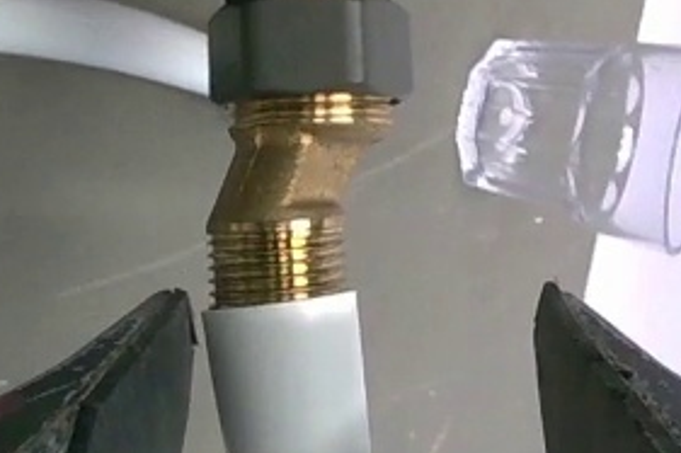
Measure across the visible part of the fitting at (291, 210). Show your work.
Actual span ≈ 2.9 cm
Edge pixels: (271, 303), (316, 95)
Apparent span = √((316 - 271)² + (303 - 95)²) = 213 px
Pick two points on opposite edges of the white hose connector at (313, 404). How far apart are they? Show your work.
Actual span ≈ 2.0 cm
Edge pixels: (220, 416), (365, 398)
Apparent span = √((365 - 220)² + (416 - 398)²) = 146 px
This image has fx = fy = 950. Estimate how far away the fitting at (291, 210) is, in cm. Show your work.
Depth = focal length · actual span / apparent span = 950 · 2.9 / 213 = 12.9 cm
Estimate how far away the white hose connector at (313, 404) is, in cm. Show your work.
Depth = focal length · actual span / apparent span = 950 · 2.0 / 146 = 13.0 cm
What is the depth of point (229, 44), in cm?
13.4
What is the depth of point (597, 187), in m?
0.37
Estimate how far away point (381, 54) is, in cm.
13.4
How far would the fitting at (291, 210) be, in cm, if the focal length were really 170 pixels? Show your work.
Depth = focal length · actual span / apparent span = 170 · 2.9 / 213 = 2.3 cm
